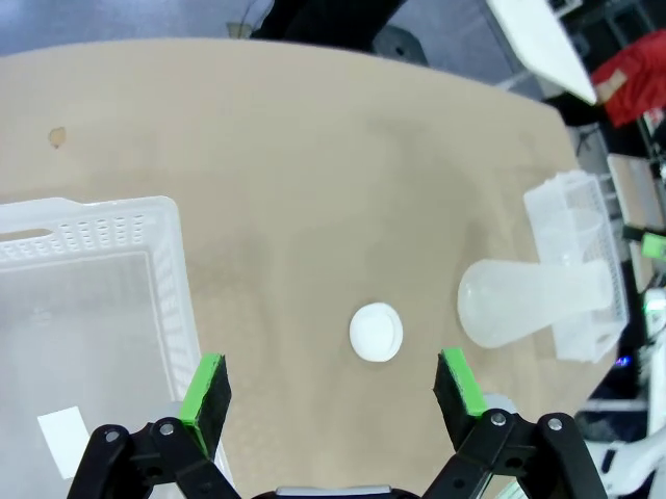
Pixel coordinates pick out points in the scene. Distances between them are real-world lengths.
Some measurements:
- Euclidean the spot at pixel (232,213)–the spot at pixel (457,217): 27.4 centimeters
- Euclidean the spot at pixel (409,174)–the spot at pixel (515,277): 16.3 centimeters
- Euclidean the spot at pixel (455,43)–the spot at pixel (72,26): 213.1 centimeters
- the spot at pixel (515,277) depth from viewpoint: 35.8 centimeters
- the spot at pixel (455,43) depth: 205.5 centimeters
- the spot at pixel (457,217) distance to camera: 44.2 centimeters
